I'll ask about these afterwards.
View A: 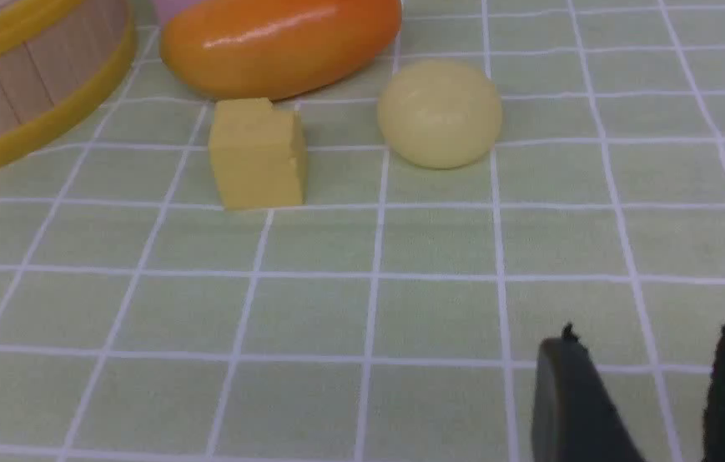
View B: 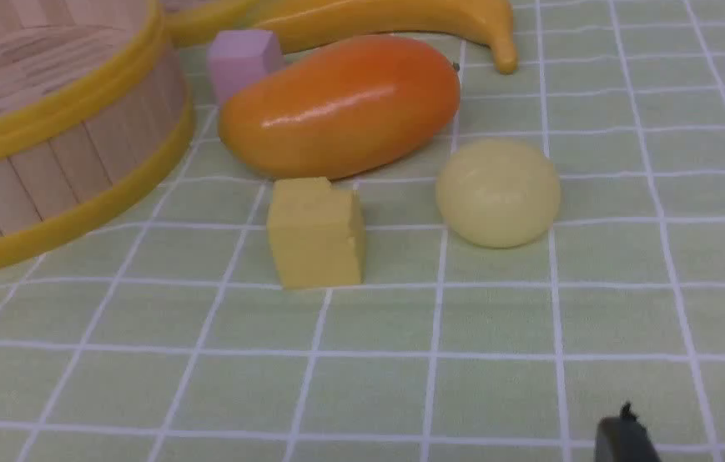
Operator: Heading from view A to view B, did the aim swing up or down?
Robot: up
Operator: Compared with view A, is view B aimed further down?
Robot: no
